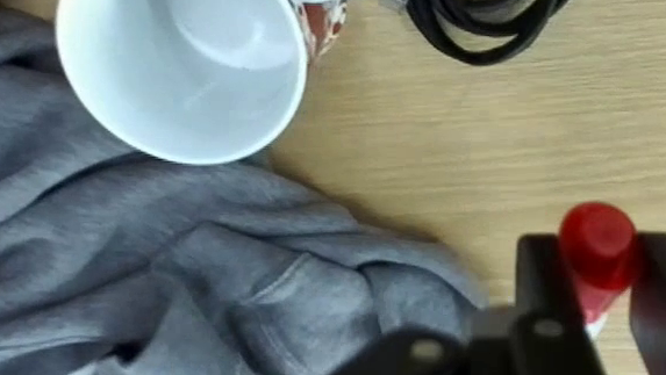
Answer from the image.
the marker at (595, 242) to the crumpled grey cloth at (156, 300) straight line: 29.2 centimeters
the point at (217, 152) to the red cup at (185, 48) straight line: 8.2 centimeters
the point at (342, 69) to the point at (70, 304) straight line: 16.7 centimeters
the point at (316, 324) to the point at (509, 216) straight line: 11.4 centimeters
